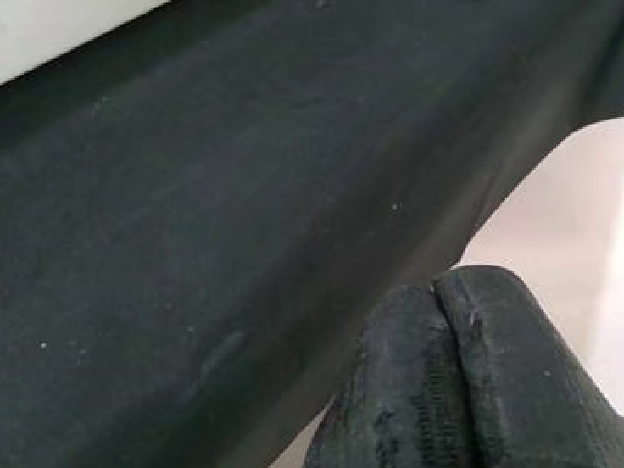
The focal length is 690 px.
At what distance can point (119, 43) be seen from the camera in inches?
8.95

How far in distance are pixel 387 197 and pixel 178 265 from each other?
7.1cm

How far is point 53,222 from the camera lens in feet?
0.63

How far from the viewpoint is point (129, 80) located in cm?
21.9

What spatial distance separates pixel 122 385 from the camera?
0.17 meters

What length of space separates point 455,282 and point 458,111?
0.578 feet

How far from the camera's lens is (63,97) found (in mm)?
212

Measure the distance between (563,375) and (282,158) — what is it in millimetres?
156

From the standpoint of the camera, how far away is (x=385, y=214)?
8.84 inches

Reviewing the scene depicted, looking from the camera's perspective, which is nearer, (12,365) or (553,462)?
(553,462)

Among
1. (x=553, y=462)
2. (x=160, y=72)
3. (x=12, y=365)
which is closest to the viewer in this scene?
(x=553, y=462)

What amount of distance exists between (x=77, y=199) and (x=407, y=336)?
0.470 ft

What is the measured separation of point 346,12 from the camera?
0.26 metres

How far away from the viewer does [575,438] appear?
60 millimetres

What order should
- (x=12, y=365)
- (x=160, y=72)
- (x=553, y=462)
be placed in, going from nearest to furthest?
(x=553, y=462) < (x=12, y=365) < (x=160, y=72)

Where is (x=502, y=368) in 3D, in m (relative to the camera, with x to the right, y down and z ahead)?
(0.019, 0.014, 0.068)

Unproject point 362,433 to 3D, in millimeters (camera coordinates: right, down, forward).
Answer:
(5, 19, 65)

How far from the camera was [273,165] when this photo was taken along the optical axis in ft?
0.70

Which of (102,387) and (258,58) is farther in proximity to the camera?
(258,58)

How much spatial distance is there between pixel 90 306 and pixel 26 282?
1.7cm

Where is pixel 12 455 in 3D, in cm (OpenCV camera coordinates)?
(-6.6, 4.9, 16.2)
